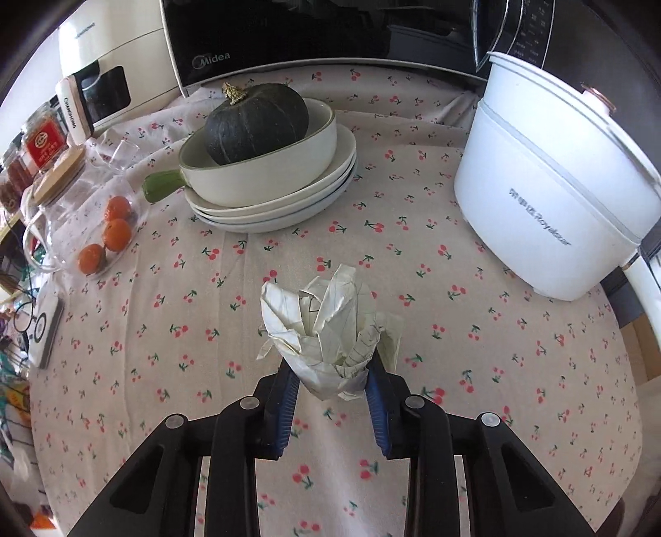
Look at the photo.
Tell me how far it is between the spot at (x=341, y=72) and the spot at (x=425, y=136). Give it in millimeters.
Roughly 151 mm in a straight line.
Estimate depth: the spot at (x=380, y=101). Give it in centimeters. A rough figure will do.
The camera is 25 cm from the spot at (x=380, y=101).
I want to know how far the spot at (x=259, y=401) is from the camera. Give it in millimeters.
Roughly 79 mm.
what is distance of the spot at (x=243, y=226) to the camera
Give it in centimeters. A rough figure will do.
That's 19 cm.
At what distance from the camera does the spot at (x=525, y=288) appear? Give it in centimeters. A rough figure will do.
I'd say 20 cm.
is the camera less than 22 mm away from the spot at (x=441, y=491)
no
